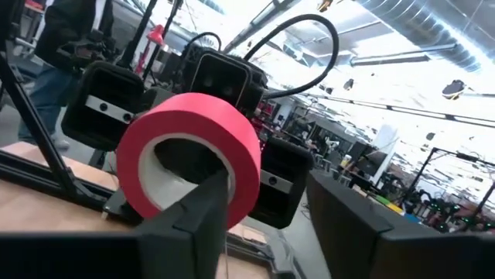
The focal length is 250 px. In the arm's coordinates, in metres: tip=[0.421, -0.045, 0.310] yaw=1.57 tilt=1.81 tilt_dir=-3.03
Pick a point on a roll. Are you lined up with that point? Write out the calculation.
Roll: pixel (246, 170)
Spot straight below the gripper: (262, 197)
Offset right in the picture ≈ -0.012 m
Offset up in the picture ≈ -0.003 m
Picture right, in the arm's axes = (cos(yaw), sin(yaw)) = (cos(1.57), sin(1.57)) = (0.001, 1.000)
Picture up, in the arm's axes = (-sin(yaw), cos(yaw)) = (-1.000, 0.001)
Move = offset right · picture right + offset up · picture up = -0.012 · (0.001, 1.000) + (-0.003) · (-1.000, 0.001) = (0.003, -0.012) m
Target = tip + move = (0.421, -0.045) + (0.003, -0.012) = (0.424, -0.057) m
Length of the move = √(0.003² + (-0.012)²) = 0.012 m
Lined up (within 0.02 m)? 0.012 < 0.02, so yes
